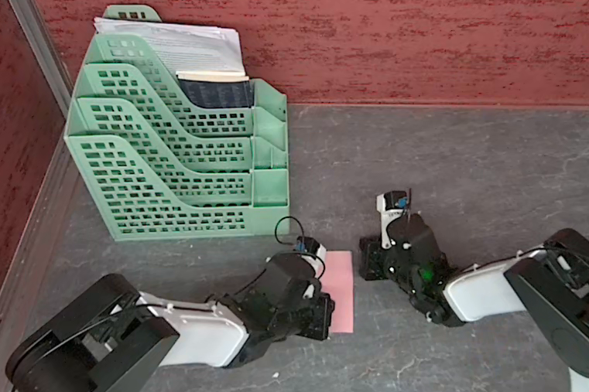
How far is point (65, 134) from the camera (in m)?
0.815
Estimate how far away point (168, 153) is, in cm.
95.6
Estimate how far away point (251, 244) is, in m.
1.013
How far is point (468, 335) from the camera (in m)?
0.911
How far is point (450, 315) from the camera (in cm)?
74.8
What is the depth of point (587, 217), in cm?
106.2
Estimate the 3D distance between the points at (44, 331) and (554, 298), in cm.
47.0
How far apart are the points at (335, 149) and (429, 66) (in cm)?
27.1
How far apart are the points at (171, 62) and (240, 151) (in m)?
0.211
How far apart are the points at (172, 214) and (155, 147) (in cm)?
12.1
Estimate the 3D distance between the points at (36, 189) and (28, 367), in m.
0.751
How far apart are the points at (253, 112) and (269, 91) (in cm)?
9.3
